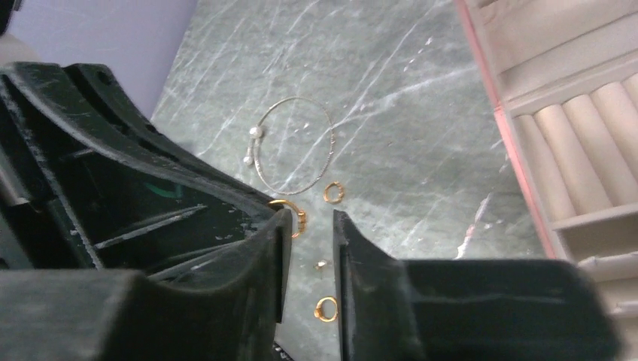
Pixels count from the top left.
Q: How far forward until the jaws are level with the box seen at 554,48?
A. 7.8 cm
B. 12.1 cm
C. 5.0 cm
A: A. 7.8 cm
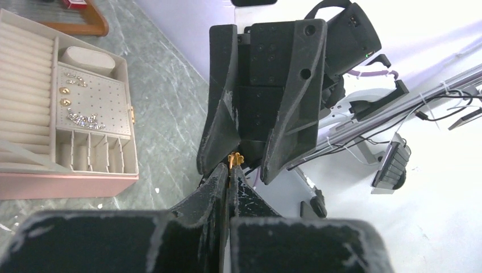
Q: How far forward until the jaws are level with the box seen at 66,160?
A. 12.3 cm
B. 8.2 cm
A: B. 8.2 cm
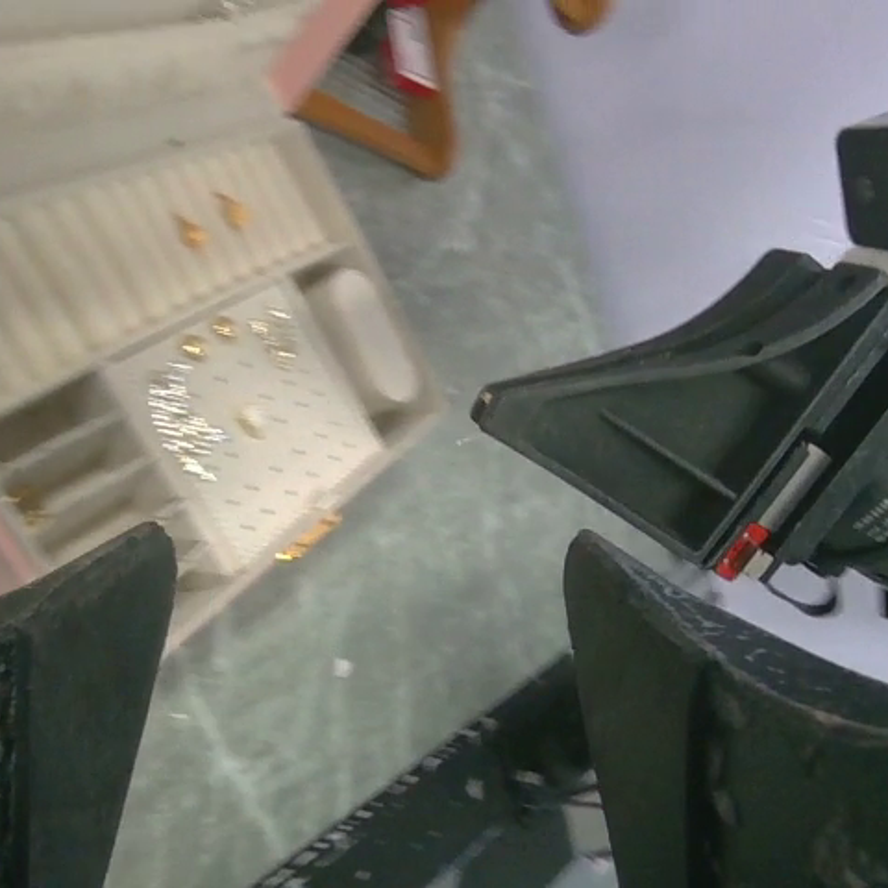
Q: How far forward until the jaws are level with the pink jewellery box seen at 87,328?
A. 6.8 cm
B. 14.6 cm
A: B. 14.6 cm
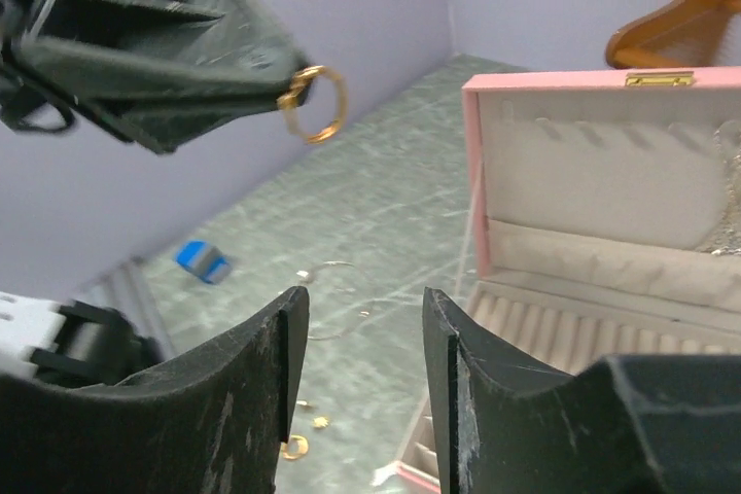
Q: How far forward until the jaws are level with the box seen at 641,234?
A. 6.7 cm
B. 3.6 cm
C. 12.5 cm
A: C. 12.5 cm
